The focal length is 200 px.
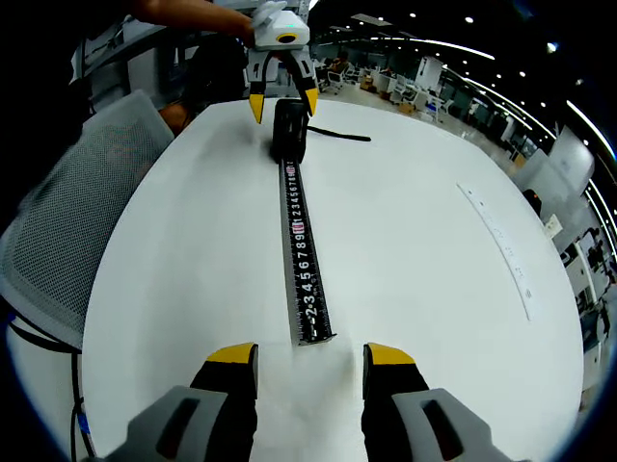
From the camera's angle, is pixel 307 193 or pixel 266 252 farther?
pixel 307 193

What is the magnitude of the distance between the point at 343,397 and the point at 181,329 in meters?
0.137

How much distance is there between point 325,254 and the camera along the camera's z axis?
191 millimetres

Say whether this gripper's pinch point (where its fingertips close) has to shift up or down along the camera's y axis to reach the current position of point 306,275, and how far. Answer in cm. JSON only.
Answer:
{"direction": "up", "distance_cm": 3.7}

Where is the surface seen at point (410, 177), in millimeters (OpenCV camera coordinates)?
(166, -114, 301)

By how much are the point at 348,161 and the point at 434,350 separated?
282mm

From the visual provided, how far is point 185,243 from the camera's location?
178 mm

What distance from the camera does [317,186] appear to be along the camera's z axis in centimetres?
25.0

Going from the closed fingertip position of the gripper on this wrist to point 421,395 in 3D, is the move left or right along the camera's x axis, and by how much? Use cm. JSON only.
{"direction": "right", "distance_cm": 3.5}

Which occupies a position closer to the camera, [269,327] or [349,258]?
[269,327]

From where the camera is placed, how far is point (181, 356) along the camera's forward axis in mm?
118

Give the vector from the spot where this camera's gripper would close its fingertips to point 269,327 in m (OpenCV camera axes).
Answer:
(-0.036, 0.002, 0.020)

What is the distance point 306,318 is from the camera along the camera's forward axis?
14.1 centimetres

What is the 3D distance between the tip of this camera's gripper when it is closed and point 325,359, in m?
0.027

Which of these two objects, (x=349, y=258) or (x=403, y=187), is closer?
(x=349, y=258)

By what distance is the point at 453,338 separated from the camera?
0.151 metres

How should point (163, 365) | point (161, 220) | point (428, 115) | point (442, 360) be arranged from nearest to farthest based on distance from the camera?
point (163, 365) < point (442, 360) < point (161, 220) < point (428, 115)

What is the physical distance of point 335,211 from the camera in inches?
8.92

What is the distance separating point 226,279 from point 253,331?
2.02 inches

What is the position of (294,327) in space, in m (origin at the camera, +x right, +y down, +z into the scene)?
(-0.013, 0.064, 0.148)

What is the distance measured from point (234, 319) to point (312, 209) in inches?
5.51

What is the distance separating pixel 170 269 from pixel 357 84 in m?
5.712

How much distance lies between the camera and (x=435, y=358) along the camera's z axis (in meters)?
0.139

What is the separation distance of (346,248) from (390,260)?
48 millimetres

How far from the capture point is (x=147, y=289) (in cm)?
14.3

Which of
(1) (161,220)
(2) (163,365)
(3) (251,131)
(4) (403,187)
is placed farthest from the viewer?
(3) (251,131)

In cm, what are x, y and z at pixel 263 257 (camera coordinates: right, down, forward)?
(-4.3, 1.1, 18.1)
